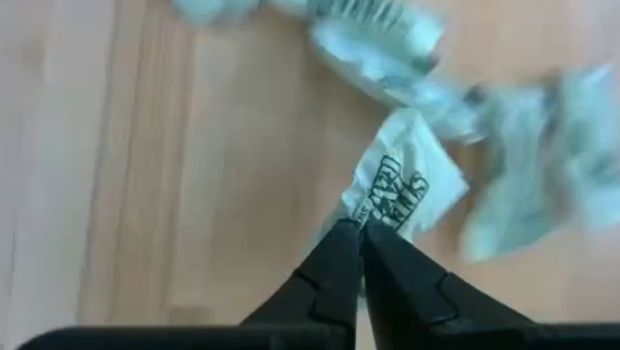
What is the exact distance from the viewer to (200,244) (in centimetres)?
13.0

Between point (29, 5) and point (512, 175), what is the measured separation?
0.523 feet

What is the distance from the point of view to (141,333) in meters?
0.036

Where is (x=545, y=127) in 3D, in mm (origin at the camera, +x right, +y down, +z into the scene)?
(81, -16, 140)

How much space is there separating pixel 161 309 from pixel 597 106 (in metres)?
0.161

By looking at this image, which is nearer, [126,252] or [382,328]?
[382,328]

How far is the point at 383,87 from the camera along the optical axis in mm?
128

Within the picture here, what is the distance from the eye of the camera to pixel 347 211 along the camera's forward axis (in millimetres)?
118

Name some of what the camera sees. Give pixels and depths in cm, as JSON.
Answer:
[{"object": "bench", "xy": [34, 134], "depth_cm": 12.7}]

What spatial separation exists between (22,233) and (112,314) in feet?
0.115

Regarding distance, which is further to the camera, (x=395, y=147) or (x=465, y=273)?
(x=465, y=273)

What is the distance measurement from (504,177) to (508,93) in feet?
0.100

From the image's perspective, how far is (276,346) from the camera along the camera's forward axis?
36 mm

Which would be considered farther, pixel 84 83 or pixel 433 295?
pixel 84 83

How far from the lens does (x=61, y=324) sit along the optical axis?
125 mm

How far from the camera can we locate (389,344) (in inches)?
3.13

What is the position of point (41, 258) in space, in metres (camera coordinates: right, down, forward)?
(-0.078, 0.024, 0.125)

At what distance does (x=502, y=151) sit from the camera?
0.134m
